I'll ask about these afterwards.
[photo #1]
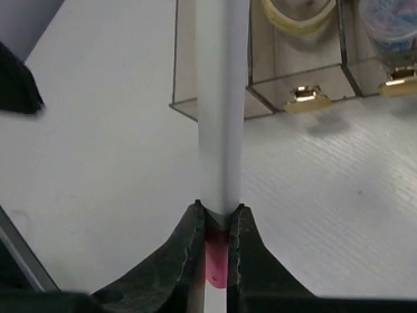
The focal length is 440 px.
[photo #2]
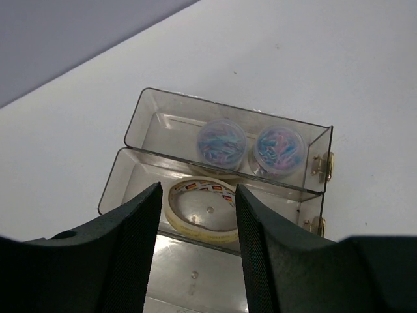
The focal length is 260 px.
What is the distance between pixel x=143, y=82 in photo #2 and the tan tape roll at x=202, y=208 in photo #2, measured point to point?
About 20.2cm.
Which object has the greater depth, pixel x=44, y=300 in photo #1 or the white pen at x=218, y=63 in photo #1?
The white pen at x=218, y=63 in photo #1.
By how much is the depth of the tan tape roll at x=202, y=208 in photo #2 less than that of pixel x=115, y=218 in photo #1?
16.1cm.
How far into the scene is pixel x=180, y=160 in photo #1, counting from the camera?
About 45.8cm.
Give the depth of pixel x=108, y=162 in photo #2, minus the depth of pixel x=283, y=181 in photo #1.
-5.4cm.
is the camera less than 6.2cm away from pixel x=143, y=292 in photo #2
No.
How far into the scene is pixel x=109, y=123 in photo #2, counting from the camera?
About 35.5cm.
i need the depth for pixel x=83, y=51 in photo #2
About 37.3cm.
